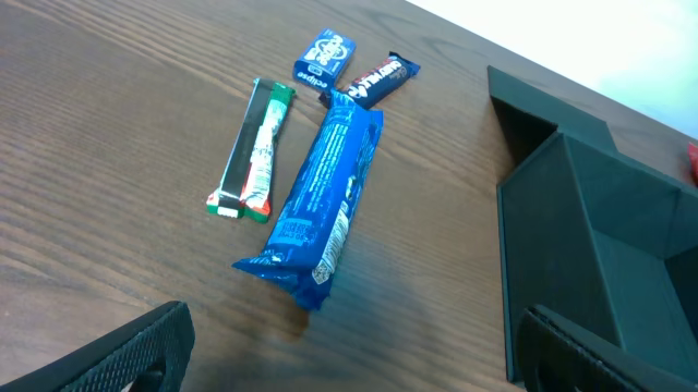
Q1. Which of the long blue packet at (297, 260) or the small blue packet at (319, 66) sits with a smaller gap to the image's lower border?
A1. the long blue packet

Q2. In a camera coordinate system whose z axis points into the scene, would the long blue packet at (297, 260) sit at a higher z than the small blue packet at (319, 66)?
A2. no

